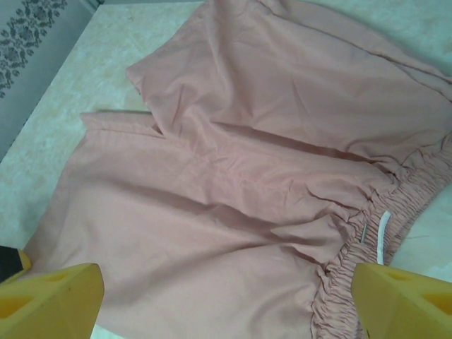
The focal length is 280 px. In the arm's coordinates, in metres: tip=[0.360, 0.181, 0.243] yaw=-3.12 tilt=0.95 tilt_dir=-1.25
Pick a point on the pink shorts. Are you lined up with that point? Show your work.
Pink shorts: at (233, 176)
Where the gripper would land if lowered straight down: (312, 292)
Offset right in the image ~ -0.082 m
Offset up in the image ~ 0.144 m
Image right, in the arm's axes = (cos(yaw), sin(yaw)) = (cos(-3.12), sin(-3.12)) = (-1.000, -0.022)
Image up, in the arm's axes = (-sin(yaw), cos(yaw)) = (0.022, -1.000)
Move = offset right * image right + offset up * image up = -0.082 * (-1.000, -0.022) + 0.144 * (0.022, -1.000) = (0.085, -0.142) m
New position = tip + move = (0.360, 0.181) + (0.085, -0.142) = (0.445, 0.039) m
Distance to move = sqrt(0.085**2 + (-0.142)**2) = 0.165 m
Lined up (within 0.02 m)? 0.165 >= 0.02, so no
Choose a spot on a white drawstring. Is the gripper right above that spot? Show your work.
White drawstring: at (382, 236)
Where the gripper would land if lowered straight down: (312, 292)
Offset right in the image ~ 0.076 m
Offset up in the image ~ 0.050 m
Image right, in the arm's axes = (cos(yaw), sin(yaw)) = (cos(-3.12), sin(-3.12)) = (-1.000, -0.022)
Image up, in the arm's axes = (-sin(yaw), cos(yaw)) = (0.022, -1.000)
Move = offset right * image right + offset up * image up = 0.076 * (-1.000, -0.022) + 0.050 * (0.022, -1.000) = (-0.075, -0.052) m
New position = tip + move = (0.360, 0.181) + (-0.075, -0.052) = (0.285, 0.129) m
Distance to move = sqrt((-0.075)**2 + (-0.052)**2) = 0.091 m
Lined up (within 0.02 m)? 0.091 >= 0.02, so no
